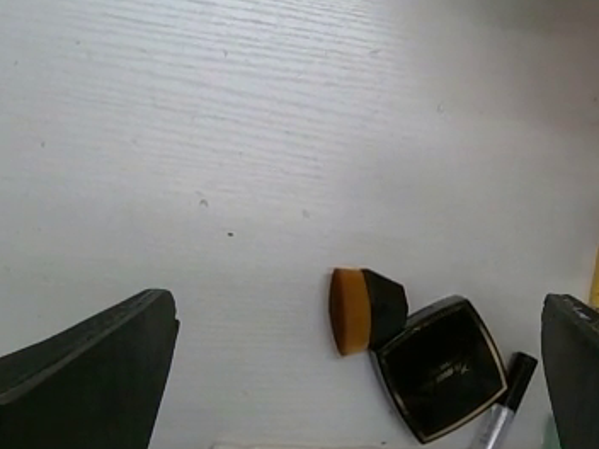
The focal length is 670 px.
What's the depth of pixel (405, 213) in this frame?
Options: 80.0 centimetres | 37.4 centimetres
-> 37.4 centimetres
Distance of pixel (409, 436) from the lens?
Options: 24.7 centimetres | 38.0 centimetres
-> 38.0 centimetres
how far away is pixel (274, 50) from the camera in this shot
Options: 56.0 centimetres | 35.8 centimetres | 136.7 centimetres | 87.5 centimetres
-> 35.8 centimetres
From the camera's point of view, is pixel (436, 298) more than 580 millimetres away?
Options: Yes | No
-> No
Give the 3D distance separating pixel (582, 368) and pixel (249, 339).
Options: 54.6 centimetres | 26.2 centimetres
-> 26.2 centimetres
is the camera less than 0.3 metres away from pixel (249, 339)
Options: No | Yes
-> No
